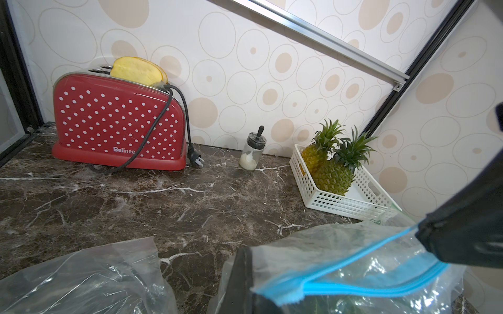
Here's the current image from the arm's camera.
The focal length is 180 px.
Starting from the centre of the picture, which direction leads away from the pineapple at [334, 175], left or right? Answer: left
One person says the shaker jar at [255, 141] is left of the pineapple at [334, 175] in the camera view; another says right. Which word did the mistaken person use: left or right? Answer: right
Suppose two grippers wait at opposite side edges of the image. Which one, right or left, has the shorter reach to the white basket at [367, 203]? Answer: right
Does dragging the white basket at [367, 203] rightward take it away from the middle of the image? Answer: yes
